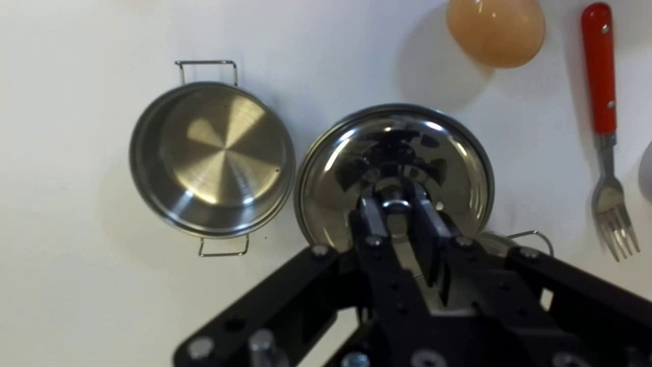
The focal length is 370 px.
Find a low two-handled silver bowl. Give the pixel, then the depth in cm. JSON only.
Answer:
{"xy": [214, 158], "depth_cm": 25.1}

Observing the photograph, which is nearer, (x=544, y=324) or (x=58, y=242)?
(x=544, y=324)

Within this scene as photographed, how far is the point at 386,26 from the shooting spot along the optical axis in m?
0.234

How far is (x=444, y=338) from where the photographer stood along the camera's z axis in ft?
0.261

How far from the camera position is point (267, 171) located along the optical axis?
253mm

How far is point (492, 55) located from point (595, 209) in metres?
0.160

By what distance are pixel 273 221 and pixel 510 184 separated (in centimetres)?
17.8

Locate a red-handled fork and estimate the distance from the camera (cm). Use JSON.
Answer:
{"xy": [601, 76], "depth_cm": 24.0}

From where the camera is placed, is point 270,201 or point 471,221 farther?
point 270,201

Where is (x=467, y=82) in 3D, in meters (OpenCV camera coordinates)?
(0.093, -0.068, 0.248)

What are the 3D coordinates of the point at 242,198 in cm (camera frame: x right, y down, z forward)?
(-5.9, 0.9, 25.9)

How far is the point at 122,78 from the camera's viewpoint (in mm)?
240

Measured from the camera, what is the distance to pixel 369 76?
244mm

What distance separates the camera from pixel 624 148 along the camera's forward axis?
0.887 ft

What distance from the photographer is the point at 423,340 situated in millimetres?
78

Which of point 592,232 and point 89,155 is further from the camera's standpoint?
point 592,232

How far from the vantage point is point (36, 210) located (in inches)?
10.75

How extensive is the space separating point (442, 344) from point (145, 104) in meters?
0.238

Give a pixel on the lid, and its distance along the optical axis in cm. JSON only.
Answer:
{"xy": [326, 193], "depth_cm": 18.1}

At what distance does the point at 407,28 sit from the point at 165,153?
173 mm
